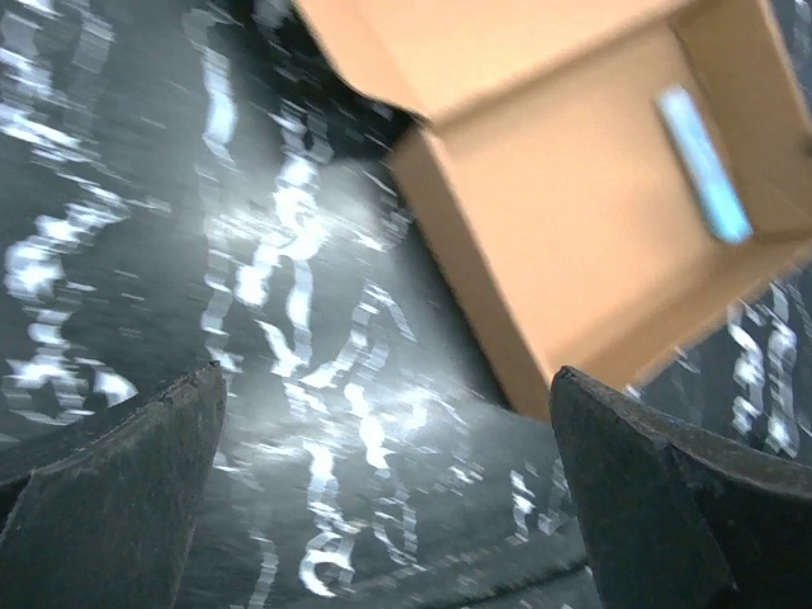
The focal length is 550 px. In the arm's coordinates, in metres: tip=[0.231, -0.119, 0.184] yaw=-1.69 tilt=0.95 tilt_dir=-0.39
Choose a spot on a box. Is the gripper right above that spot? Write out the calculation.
Box: pixel (593, 275)
Spot straight below the gripper: (285, 346)
Error right in the picture: about 0.209 m
Error up in the picture: about 0.045 m
Picture right, in the arm's axes = (cos(yaw), sin(yaw)) = (cos(-1.69), sin(-1.69)) = (-0.119, -0.993)
Picture up, in the arm's axes = (-sin(yaw), cos(yaw)) = (0.993, -0.119)
Move = error right * picture right + error up * picture up = 0.209 * (-0.119, -0.993) + 0.045 * (0.993, -0.119) = (0.020, -0.213) m
Target = tip + move = (0.231, -0.119) + (0.020, -0.213) = (0.251, -0.332) m
Distance to move = sqrt(0.020^2 + (-0.213)^2) = 0.214 m
Lined up (within 0.02 m)? 0.214 >= 0.02, so no
